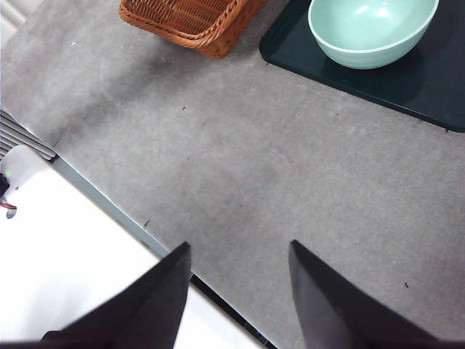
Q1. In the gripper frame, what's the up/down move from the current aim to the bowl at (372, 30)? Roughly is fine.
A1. 88 mm up

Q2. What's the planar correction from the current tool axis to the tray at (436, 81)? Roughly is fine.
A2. 196 mm right and 39 mm up

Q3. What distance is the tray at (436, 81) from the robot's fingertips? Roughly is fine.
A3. 307 mm

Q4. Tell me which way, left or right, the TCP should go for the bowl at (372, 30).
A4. right

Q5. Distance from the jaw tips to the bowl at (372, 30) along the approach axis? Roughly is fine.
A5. 300 mm

